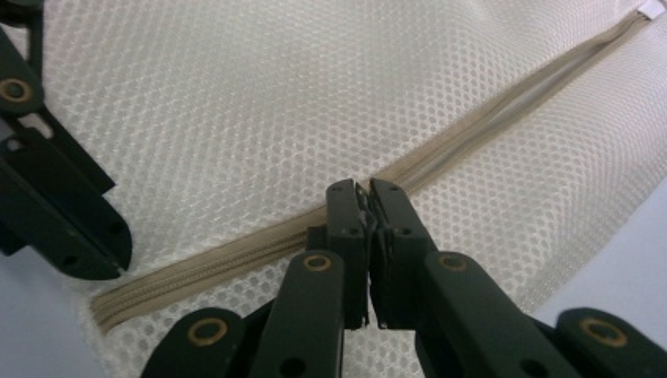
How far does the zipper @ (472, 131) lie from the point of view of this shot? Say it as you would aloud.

Thirteen centimetres

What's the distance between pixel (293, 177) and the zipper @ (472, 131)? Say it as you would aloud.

Seven centimetres

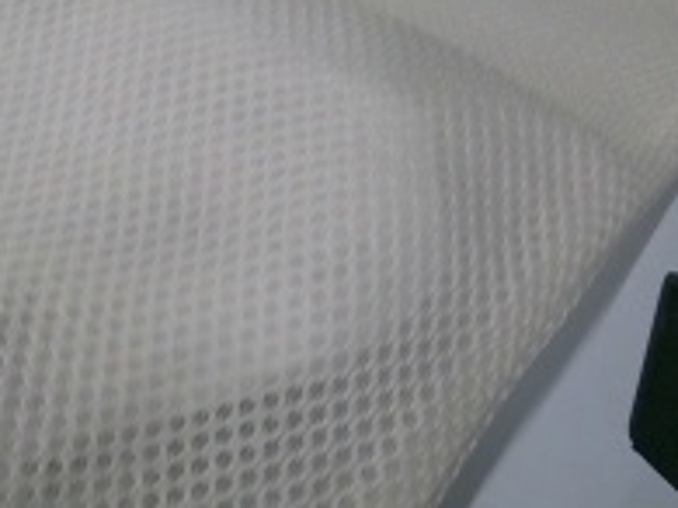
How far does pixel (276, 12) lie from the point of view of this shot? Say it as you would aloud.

Nineteen centimetres

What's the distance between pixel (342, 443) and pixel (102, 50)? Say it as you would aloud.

Eleven centimetres

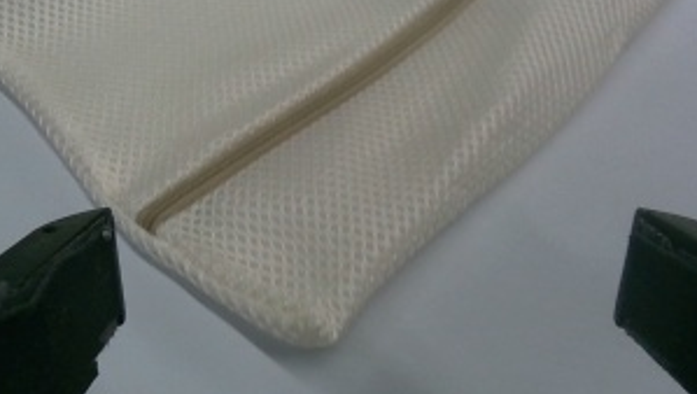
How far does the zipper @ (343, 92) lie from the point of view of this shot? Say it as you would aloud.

Twenty centimetres

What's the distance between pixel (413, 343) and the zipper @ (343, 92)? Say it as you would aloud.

Ten centimetres

